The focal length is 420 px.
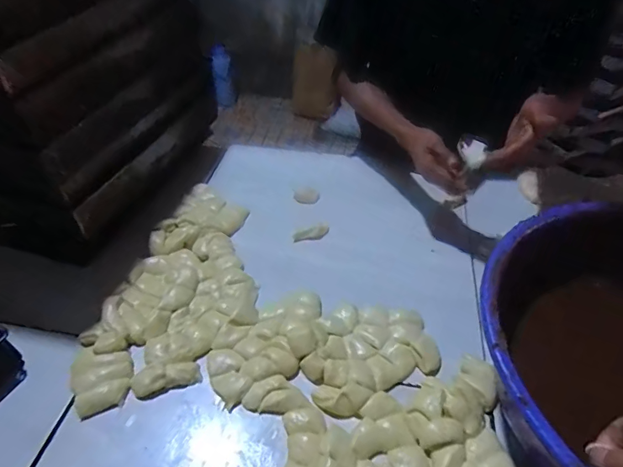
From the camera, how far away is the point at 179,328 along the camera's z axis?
1.883 ft

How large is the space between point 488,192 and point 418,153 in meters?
0.246

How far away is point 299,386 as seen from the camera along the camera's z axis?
1.725ft

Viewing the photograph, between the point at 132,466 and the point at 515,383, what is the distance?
1.346 ft

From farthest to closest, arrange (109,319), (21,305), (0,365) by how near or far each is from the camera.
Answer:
1. (21,305)
2. (109,319)
3. (0,365)

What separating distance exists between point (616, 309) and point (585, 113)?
1641mm

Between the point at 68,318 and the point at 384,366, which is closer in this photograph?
the point at 384,366

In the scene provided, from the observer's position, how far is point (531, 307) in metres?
0.528

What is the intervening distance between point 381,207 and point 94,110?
0.479 m

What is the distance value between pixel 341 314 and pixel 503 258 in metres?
0.225

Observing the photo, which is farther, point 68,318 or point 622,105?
point 622,105

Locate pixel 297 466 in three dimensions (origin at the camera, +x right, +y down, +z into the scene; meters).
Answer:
(-0.015, 0.251, 0.448)

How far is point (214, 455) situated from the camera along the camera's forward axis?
0.473 meters

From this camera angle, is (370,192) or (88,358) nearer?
(88,358)

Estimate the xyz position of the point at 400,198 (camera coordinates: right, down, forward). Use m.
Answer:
(0.164, -0.065, 0.771)

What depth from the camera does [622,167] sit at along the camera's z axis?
7.129 ft

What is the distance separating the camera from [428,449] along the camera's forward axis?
464 mm

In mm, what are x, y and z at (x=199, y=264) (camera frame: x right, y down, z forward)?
(-177, 49, 659)

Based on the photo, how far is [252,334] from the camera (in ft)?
1.854

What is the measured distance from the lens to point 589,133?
1.986 m

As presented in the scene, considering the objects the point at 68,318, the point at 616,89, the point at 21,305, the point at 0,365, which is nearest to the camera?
the point at 0,365

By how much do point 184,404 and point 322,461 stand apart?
0.181 metres

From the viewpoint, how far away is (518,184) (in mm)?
811
